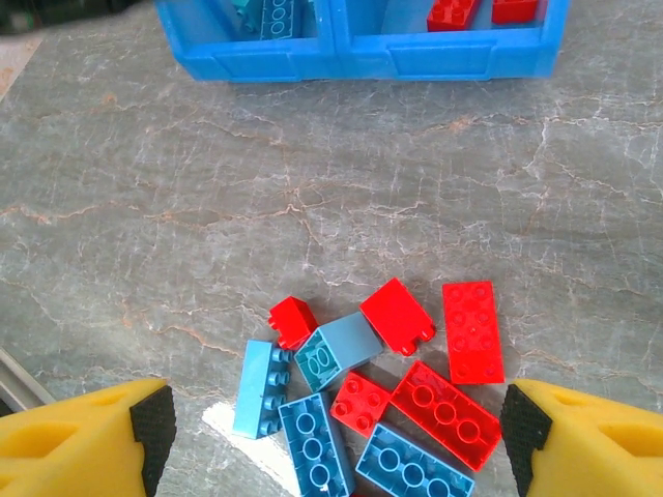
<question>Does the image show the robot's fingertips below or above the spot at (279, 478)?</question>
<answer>Above</answer>
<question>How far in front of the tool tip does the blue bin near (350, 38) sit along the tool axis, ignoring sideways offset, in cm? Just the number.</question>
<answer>26.5</answer>
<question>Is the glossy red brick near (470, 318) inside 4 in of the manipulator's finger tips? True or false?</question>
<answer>False</answer>
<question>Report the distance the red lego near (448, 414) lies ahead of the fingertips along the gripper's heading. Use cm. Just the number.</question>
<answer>10.9</answer>
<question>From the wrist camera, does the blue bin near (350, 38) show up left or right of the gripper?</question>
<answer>right</answer>
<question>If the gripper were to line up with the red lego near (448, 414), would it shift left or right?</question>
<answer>right</answer>
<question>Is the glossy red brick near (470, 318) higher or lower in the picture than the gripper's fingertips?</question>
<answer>Higher</answer>
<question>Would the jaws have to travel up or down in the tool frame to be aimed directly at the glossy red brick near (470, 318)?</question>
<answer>down</answer>
